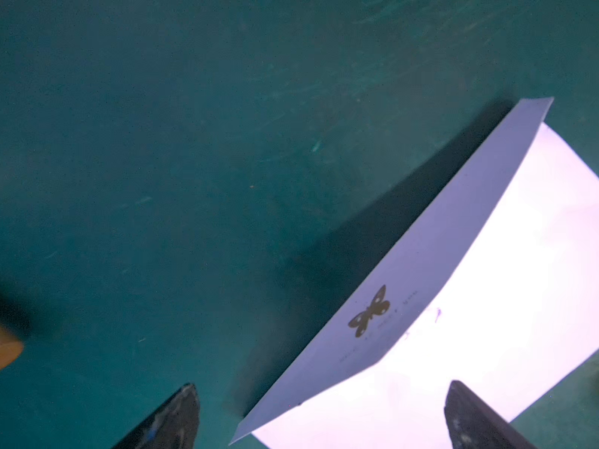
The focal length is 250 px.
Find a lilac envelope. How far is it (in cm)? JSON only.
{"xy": [531, 272], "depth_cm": 12.7}
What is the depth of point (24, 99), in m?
0.137
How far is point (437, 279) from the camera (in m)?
0.092
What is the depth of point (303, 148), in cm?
12.8
